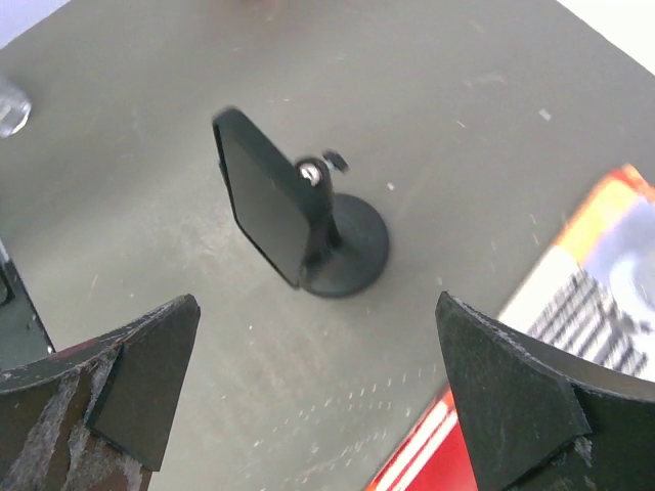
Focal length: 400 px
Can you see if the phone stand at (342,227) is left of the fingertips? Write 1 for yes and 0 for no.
0
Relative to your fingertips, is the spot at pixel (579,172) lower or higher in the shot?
Higher.
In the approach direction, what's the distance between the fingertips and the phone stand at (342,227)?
0.205 m.
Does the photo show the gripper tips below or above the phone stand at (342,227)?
Below.
